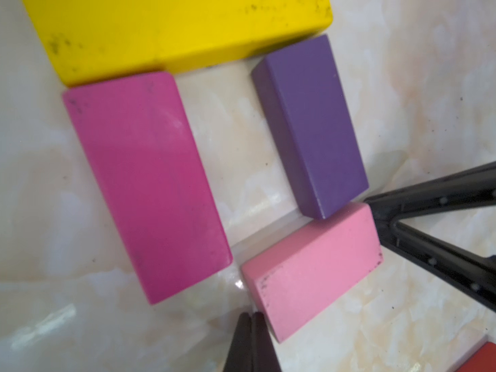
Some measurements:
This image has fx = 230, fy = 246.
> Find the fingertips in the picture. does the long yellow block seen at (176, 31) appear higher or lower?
higher
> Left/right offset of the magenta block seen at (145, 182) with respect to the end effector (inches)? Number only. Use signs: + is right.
-1.2
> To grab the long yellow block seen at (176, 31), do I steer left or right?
left
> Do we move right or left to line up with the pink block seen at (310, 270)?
right
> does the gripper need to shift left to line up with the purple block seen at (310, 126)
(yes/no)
no
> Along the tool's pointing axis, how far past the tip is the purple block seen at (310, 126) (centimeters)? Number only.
2.4
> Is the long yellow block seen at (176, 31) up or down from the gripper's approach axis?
up
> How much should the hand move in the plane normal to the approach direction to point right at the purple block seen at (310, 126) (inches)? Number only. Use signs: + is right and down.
(0.8, -2.8)
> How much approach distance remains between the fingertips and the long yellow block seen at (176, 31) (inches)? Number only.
0.5
